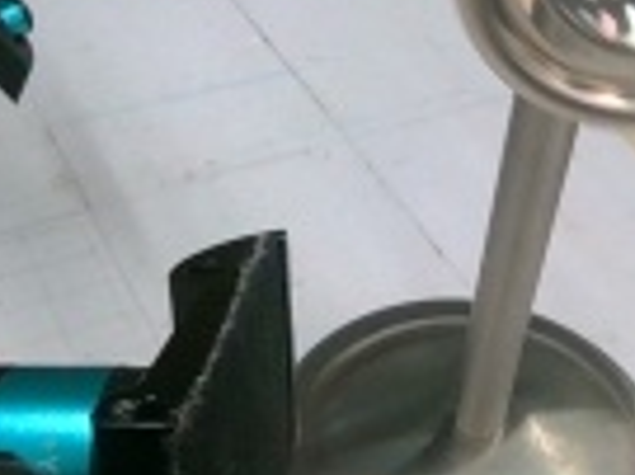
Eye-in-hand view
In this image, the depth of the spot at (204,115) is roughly 51.6 cm.
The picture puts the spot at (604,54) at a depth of 18.9 cm.
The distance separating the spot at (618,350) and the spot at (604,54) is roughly 24.1 cm.
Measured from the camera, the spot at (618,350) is 40.6 cm away.
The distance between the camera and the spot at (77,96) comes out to 52.5 cm.
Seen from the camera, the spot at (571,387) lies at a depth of 38.1 cm.
